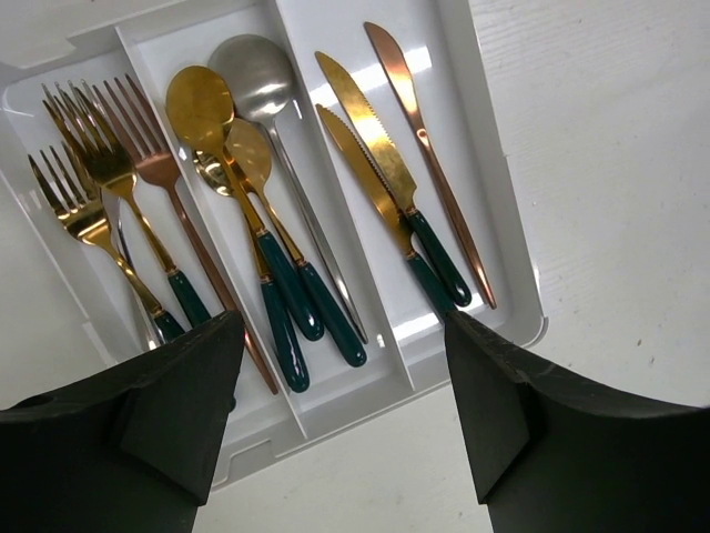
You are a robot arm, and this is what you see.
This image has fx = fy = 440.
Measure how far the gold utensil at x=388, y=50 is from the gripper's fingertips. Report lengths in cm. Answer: Roughly 19.7 cm.
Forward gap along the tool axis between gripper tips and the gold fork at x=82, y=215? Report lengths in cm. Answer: Roughly 9.7 cm.
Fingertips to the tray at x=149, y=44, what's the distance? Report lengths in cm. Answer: Roughly 20.4 cm.
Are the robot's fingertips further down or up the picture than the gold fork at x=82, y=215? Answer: Down.
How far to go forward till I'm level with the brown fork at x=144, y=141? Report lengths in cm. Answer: Roughly 13.1 cm.
